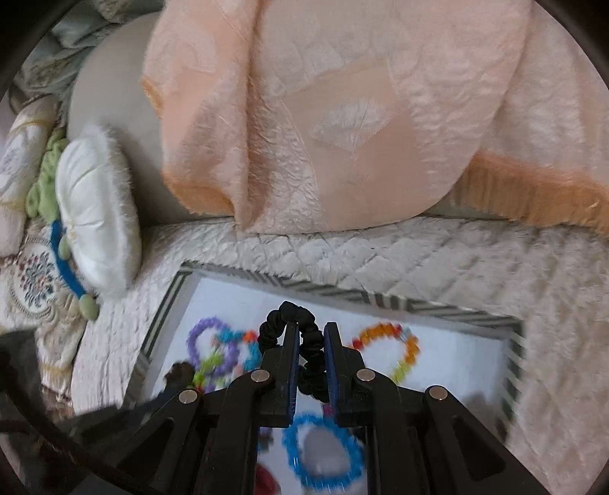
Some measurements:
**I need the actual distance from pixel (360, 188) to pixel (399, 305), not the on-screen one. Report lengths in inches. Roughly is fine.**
Roughly 4 in.

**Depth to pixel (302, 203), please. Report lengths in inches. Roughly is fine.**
Roughly 9 in.

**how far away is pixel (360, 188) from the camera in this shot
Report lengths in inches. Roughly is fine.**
Roughly 7 in.

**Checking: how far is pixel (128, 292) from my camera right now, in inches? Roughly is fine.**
Roughly 15 in.

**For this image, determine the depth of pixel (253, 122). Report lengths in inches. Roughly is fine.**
Roughly 7 in.

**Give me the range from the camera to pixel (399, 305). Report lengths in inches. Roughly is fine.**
Roughly 6 in.

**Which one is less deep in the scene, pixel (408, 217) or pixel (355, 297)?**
Pixel (355, 297).

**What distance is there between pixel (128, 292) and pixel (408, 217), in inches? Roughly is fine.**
Roughly 19 in.

